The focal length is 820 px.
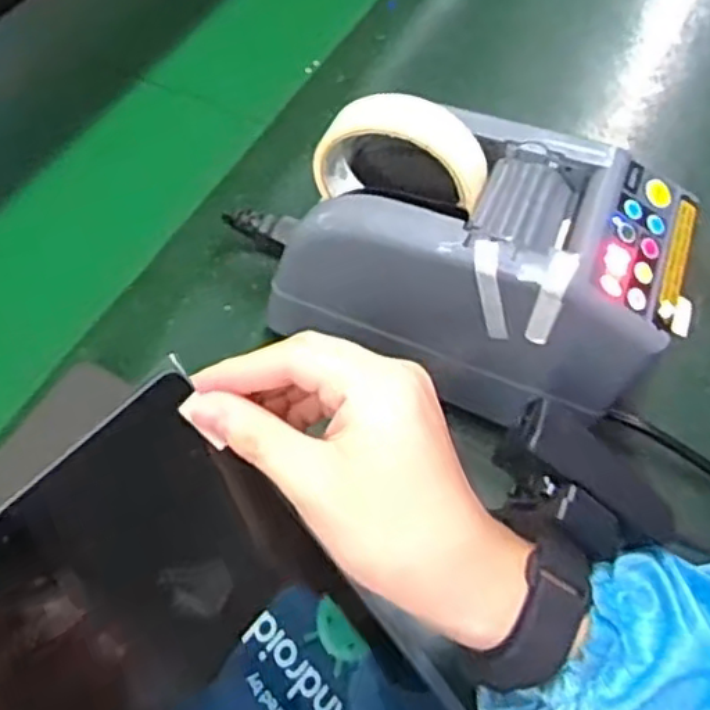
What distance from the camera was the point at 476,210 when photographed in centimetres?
41.4

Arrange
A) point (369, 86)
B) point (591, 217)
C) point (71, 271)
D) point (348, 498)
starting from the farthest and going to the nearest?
point (369, 86) > point (71, 271) > point (591, 217) > point (348, 498)

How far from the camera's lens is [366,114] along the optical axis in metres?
0.412

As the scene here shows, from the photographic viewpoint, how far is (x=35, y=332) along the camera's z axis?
1.837 ft

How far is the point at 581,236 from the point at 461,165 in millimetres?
69

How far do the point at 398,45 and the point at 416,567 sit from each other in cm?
48.2

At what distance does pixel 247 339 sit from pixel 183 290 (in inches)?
2.12

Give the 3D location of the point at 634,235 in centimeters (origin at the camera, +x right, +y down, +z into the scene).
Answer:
(13.9, -6.0, 40.3)

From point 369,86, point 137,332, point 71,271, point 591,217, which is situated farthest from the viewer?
point 369,86

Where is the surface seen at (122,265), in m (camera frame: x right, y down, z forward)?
(-0.169, -0.066, 0.589)

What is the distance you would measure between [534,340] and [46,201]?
35.1cm

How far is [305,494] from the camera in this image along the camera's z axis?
12.44 inches

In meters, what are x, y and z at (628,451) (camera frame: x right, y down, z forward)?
(0.159, 0.054, 0.489)

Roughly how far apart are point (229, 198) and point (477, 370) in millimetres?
222

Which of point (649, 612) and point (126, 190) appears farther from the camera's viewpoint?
point (126, 190)

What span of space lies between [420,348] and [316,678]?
0.181 m

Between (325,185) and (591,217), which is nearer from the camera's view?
(591,217)

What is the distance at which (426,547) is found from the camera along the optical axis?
31.3 centimetres

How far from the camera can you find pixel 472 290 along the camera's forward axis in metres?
0.402

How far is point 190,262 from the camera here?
1.755ft

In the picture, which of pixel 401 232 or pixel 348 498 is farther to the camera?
pixel 401 232

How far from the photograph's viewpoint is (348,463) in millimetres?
311

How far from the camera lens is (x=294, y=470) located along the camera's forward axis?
0.315 m
